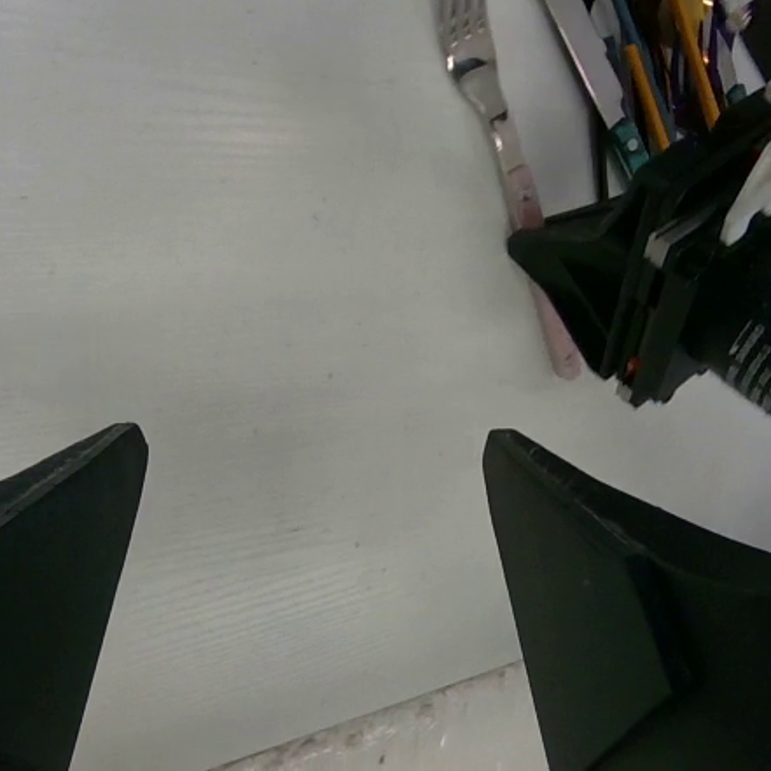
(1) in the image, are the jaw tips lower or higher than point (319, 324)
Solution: lower
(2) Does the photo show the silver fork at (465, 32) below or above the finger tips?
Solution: above
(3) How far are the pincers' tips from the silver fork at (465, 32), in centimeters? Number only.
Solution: 20.5
